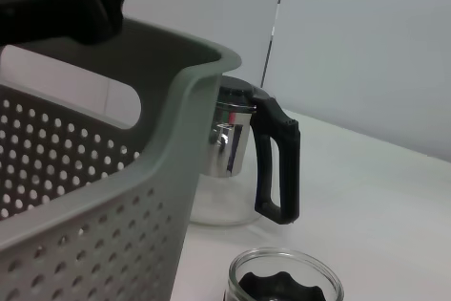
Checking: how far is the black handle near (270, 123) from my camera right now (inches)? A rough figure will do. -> Maybe 19 inches.
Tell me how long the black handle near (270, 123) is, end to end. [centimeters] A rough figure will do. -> That's around 11 centimeters.
